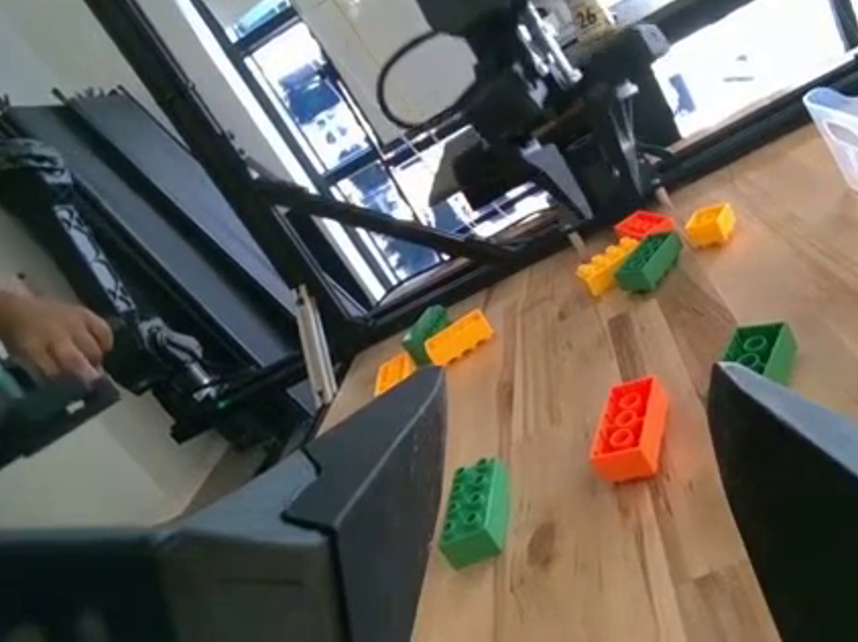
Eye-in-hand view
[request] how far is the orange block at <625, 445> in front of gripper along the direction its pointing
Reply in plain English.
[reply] Roughly 21.3 cm.
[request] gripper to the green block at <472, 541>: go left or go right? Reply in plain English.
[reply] That's left.
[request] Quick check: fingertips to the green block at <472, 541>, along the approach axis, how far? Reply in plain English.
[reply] 20.0 cm ahead.
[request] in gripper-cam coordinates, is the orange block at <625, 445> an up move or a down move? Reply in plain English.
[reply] Down, in the image.
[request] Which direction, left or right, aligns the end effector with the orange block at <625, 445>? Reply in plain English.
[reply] From what I can see, right.
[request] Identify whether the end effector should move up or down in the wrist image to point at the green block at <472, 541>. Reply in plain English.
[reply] Nudge it down.
